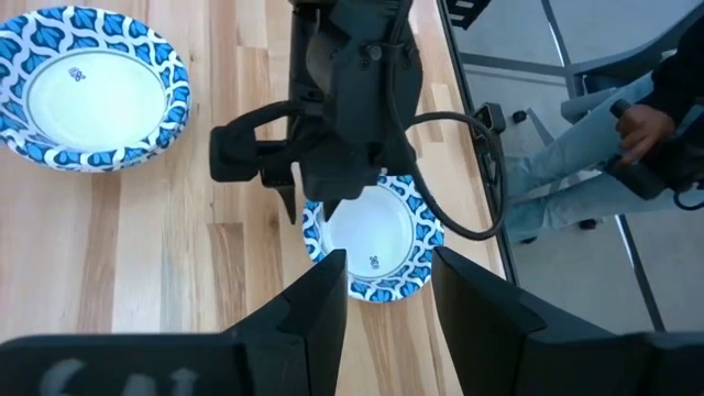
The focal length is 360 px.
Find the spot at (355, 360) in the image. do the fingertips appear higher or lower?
Higher

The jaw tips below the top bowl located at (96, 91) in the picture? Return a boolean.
True

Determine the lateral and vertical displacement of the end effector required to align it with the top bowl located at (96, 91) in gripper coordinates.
Left 12.1 in and up 1.4 in

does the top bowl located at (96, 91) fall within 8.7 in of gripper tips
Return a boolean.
False

